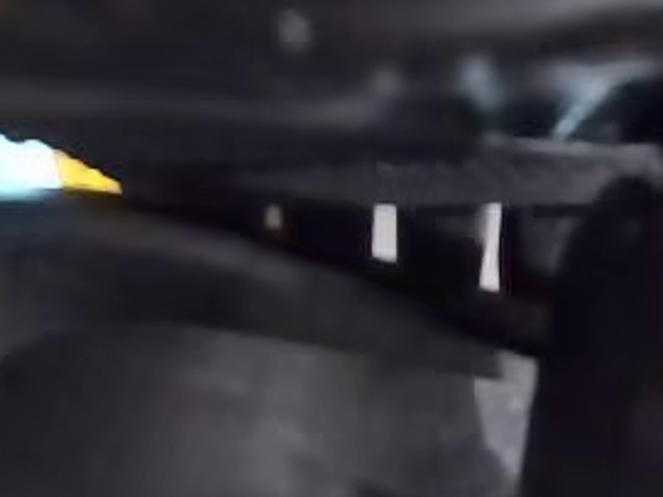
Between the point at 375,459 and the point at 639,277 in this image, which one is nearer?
the point at 639,277

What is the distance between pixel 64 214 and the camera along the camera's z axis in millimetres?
85

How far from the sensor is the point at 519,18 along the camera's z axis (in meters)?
0.048

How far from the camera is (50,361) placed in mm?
88

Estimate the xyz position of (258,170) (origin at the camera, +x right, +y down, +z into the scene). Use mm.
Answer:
(-7, -8, 78)

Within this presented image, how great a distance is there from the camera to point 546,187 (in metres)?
0.068

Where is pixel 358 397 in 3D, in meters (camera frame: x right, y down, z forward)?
(0.003, 0.018, 0.088)

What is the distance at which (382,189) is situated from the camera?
0.076 meters

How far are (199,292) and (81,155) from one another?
23mm

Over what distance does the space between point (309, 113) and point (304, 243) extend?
0.035 m

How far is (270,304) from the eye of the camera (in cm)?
8.8

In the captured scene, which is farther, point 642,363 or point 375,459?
point 375,459

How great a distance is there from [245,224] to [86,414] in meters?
0.030

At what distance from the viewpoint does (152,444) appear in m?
0.088

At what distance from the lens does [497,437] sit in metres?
0.088

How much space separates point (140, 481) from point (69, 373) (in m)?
0.015

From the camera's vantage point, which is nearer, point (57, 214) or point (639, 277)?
point (639, 277)

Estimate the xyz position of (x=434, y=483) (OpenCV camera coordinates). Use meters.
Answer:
(0.013, 0.030, 0.088)

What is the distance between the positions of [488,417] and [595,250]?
0.109 feet

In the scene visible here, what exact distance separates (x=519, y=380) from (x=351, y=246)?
2.7cm

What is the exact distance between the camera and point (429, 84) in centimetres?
5.4
